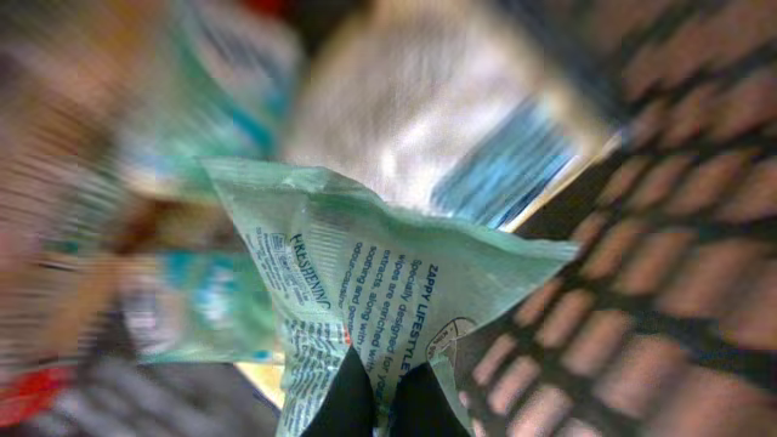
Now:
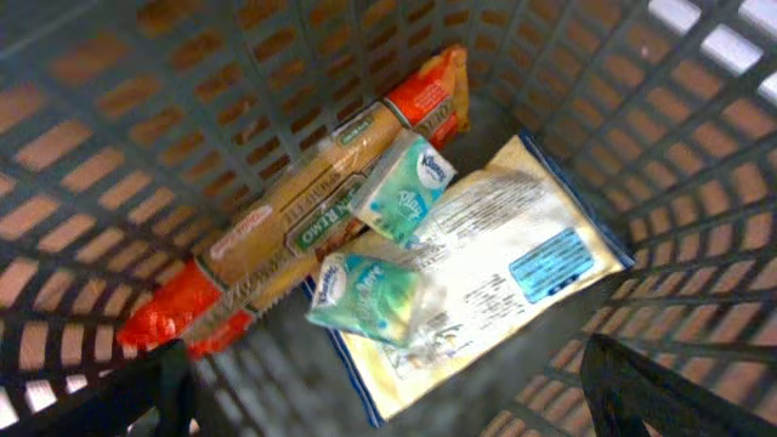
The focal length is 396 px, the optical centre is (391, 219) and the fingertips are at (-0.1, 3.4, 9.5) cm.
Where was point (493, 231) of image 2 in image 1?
[392, 135]
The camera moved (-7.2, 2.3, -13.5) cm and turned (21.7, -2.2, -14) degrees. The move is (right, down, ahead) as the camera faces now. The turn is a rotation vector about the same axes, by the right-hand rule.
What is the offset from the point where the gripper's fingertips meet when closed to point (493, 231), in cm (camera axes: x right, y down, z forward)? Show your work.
In image 1: (392, 135)
Lens distortion: small
Corrected for the turn = (392, 135) rotated by (-21.7, 2.2, 14) degrees = (409, 290)
Shift in x = 409 - 493 = -84 px
Pixels from centre = 409 - 391 = 18 px
Depth = (focal length · move right - pixels from centre · move ahead) / shift = (396 · (-7.2) - 18 · (-13.5)) / (-84) = (-2851.2 - (-243)) / (-84) = -2608.2 / (-84) = 31.0 cm
Right of the camera = (x - centre x) · depth / focal length = (493 - 391) · 31.0 / 396 = 8.0 cm
Down from the camera = (y - centre y) · depth / focal length = (231 - 219) · 31.0 / 396 = 0.9 cm
From the fingertips = (right, down, depth) - fingertips = (8.0, 0.9, 31.0) - (-0.1, 3.4, 9.5) = (8.1, -2.5, 21.5) cm
Between the fingers? no
